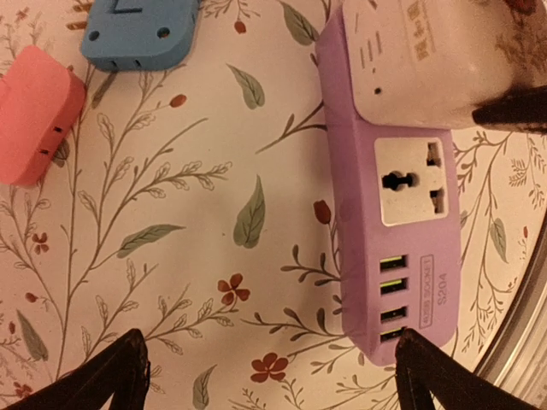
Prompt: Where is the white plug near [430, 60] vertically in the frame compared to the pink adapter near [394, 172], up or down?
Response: Up.

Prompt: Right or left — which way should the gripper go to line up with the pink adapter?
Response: Right.

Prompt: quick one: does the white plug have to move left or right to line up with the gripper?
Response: Left.

